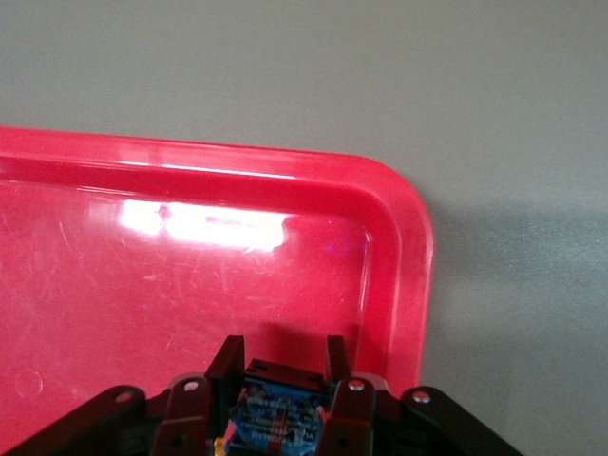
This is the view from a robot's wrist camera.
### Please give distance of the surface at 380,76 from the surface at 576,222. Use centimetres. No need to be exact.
around 11 cm

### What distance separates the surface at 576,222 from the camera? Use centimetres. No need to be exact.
around 17 cm

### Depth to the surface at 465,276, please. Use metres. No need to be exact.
around 0.17 m

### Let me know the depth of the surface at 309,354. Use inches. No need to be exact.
around 7 in

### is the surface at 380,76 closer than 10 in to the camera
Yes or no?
yes

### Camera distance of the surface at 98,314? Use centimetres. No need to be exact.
around 19 cm

